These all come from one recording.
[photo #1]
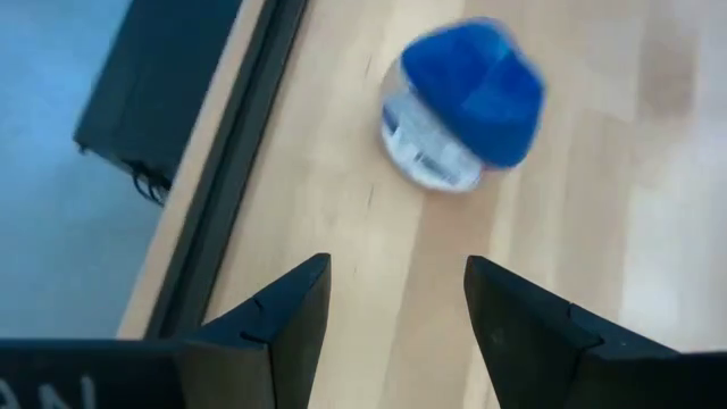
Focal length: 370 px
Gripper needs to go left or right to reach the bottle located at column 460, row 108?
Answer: Right.
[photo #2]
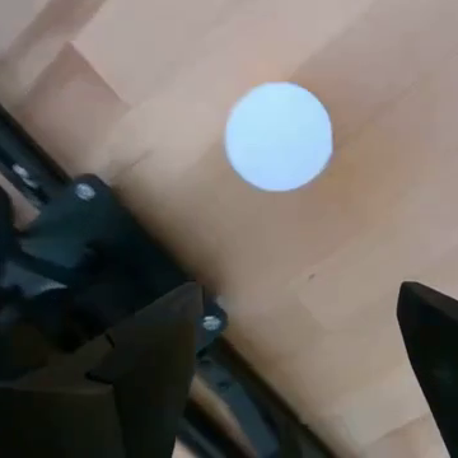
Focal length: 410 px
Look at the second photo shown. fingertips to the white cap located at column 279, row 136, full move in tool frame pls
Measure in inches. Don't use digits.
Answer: Zero inches left, one inch up, three inches forward.
